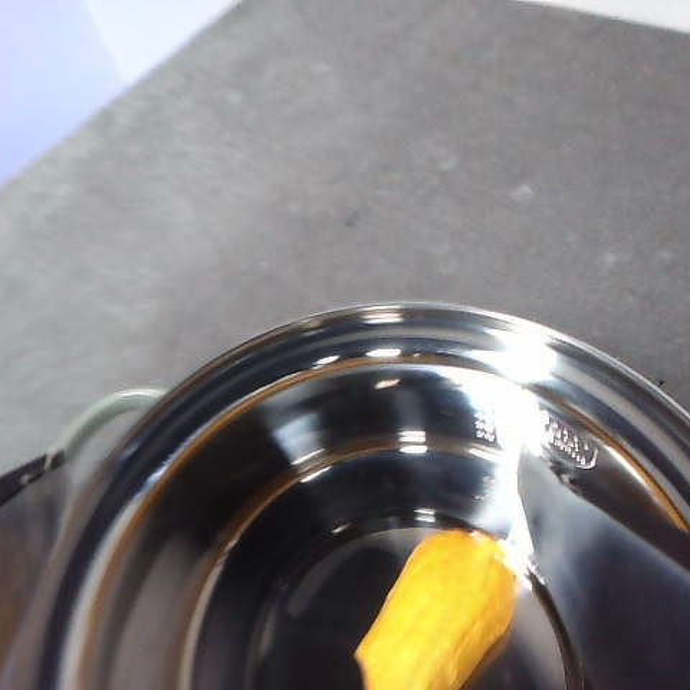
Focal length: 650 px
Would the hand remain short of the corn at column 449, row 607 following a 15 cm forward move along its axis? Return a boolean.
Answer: False
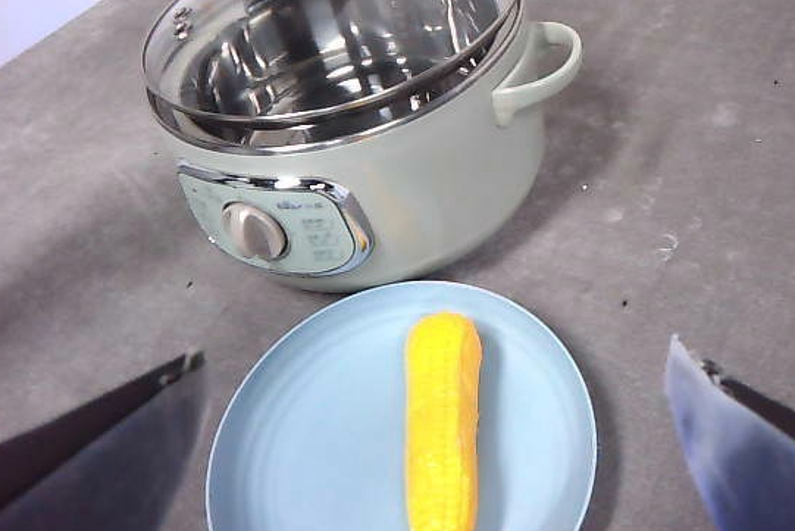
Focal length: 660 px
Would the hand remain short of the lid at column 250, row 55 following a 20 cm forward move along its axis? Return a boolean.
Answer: True
